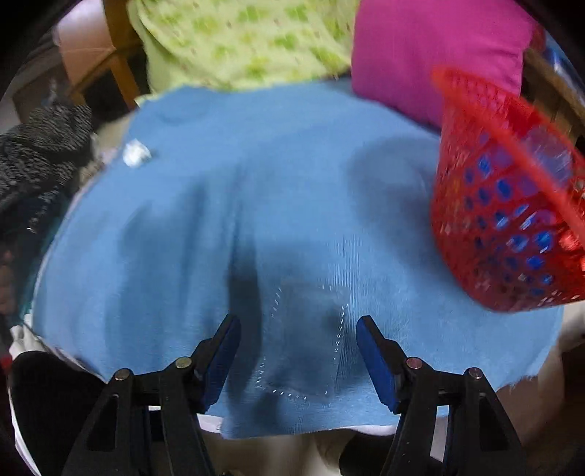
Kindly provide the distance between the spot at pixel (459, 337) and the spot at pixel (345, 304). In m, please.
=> Best guess: 0.103 m.
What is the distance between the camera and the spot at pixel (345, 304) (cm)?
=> Roughly 16.5 cm from the viewpoint.
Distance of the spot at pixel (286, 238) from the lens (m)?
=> Its depth is about 0.201 m.
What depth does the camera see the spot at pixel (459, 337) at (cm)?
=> It's about 13.9 cm away.
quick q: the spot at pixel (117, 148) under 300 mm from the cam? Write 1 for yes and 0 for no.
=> 0
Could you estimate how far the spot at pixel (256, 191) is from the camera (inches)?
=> It's about 9.3 in away.
